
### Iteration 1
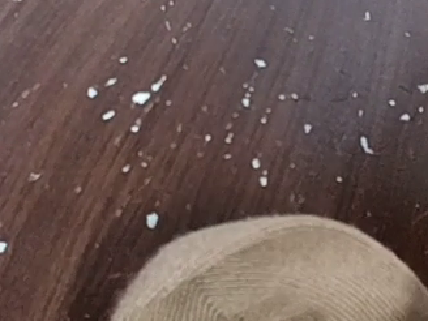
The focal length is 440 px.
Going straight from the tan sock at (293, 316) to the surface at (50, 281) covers 60 millimeters.

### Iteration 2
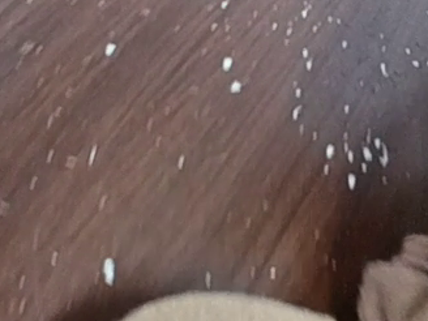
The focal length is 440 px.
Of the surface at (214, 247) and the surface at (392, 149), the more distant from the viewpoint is the surface at (392, 149).

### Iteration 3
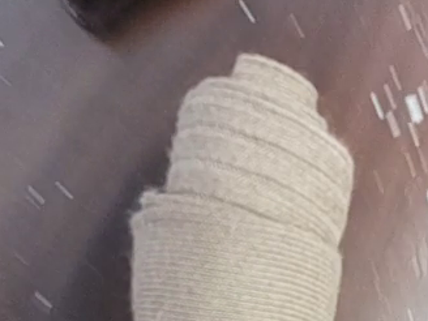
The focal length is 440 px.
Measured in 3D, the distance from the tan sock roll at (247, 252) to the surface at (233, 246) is 3 millimeters.
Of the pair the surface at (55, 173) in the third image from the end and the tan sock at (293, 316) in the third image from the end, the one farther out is the surface at (55, 173) in the third image from the end.
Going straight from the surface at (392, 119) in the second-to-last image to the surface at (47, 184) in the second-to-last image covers 133 millimeters.
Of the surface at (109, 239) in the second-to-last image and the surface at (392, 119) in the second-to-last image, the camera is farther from the surface at (392, 119) in the second-to-last image.
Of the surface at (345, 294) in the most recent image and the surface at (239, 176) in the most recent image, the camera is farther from the surface at (345, 294) in the most recent image.
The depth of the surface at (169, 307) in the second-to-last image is 93 millimeters.
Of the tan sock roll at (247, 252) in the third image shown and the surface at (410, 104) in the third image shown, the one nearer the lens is the tan sock roll at (247, 252) in the third image shown.
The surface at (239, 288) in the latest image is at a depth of 74 millimeters.
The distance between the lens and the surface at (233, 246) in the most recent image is 76 millimeters.
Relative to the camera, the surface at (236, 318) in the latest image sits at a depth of 73 millimeters.
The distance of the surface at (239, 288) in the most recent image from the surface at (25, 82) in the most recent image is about 187 millimeters.
